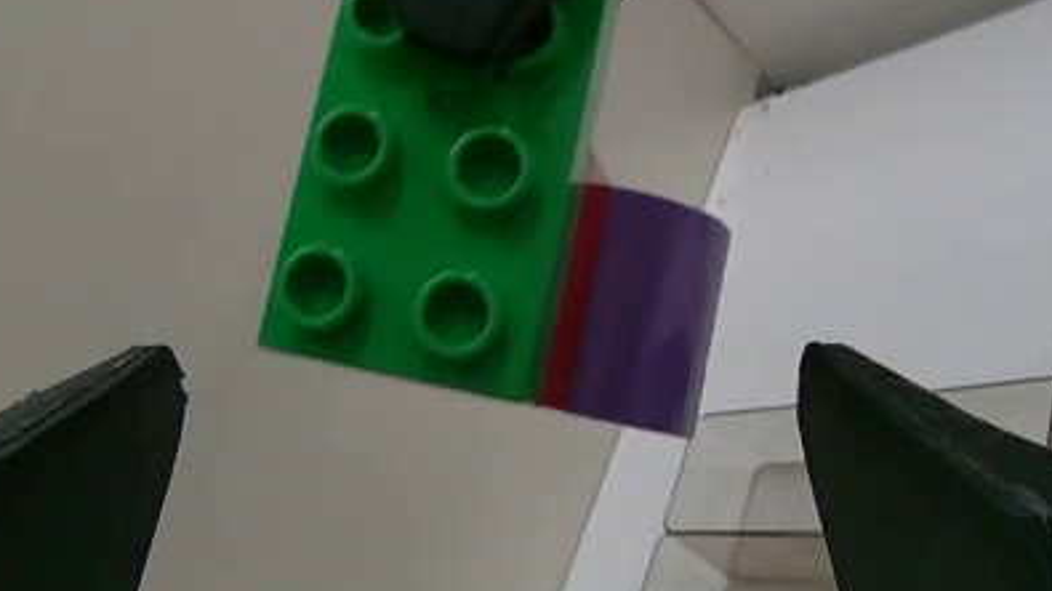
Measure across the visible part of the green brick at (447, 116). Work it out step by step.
True size ~ 3.0 cm
Opposite edges: (320, 89), (586, 146)
Size in pixels = sqrt((586 - 320)**2 + (146 - 89)**2) = 272 px
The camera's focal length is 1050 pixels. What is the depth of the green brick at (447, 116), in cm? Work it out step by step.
Distance from the camera = focal length * true size / size in pixels = 1050 * 3.0 / 272 = 11.6 cm
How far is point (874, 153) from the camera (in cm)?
75.7
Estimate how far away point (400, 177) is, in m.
0.115
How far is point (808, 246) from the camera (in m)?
0.750
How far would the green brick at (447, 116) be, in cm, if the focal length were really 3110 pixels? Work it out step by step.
Distance from the camera = focal length * true size / size in pixels = 3110 * 3.0 / 272 = 34.3 cm
